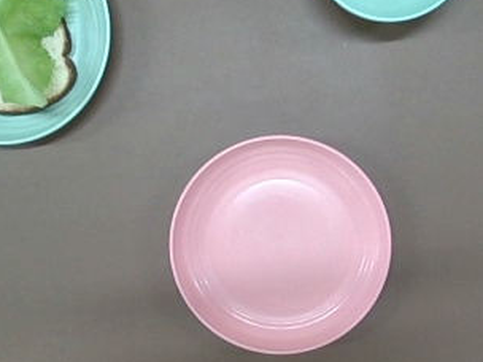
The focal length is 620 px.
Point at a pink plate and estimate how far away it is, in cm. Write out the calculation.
Position in the image: (280, 237)
Edge pixels: (170, 245), (390, 245)
Size in the image = 390 - 170 = 220 px
Actual size ≈ 19.6 cm
Depth = focal length · actual size / size in the image = 620 · 19.6 / 220 = 55.2 cm
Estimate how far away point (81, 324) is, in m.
0.586
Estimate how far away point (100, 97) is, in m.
0.559
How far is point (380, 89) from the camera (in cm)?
55.6
